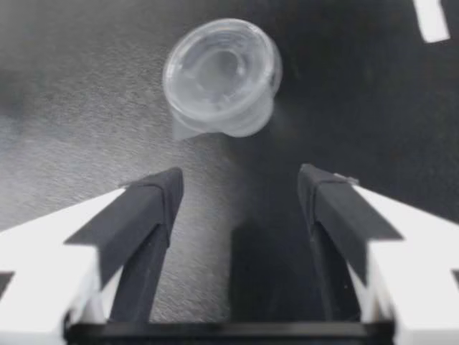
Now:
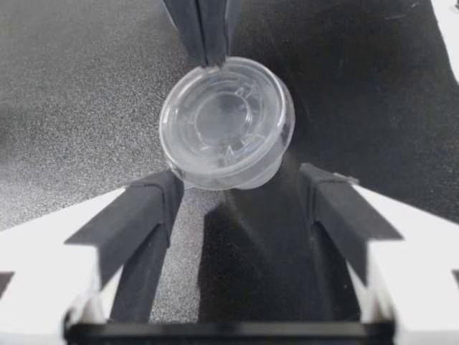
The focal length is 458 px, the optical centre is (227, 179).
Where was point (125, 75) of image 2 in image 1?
[134, 39]
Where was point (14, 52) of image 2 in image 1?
[30, 21]
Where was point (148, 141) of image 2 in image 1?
[155, 98]
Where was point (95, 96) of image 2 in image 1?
[105, 59]
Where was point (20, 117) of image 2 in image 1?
[37, 79]
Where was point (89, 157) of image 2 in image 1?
[101, 113]
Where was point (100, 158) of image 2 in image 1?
[111, 113]
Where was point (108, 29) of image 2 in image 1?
out of view
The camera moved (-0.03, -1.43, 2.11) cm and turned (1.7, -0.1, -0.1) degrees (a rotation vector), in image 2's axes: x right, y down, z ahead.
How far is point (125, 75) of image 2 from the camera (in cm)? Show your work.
Match in image 1: (134, 39)
Lens distortion: small
Corrected for the turn = (134, 39) rotated by (-1.7, 0.1, 0.1) degrees = (136, 54)
Parallax in y = 54 - 75 = -21 px
Pixels from centre = 54 - 179 = -125 px
Depth = (focal length * move down - pixels from centre * move ahead) / parallax = (458 * (-1.43) - (-125) * 2.11) / (-21) = (-654.94 - (-263.75)) / (-21) = -391.19 / (-21) = 18.6 cm
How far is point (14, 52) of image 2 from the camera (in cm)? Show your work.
Match in image 1: (30, 21)
Lens distortion: small
Corrected for the turn = (30, 21) rotated by (-1.7, 0.1, 0.1) degrees = (33, 36)
Parallax in x = 33 - 14 = 19 px
Pixels from centre = 33 - 227 = -194 px
Depth = (focal length * move right - pixels from centre * move ahead) / parallax = (458 * (-0.03) - (-194) * 2.11) / 19 = (-13.74 - (-409.34)) / 19 = 395.6 / 19 = 20.8 cm
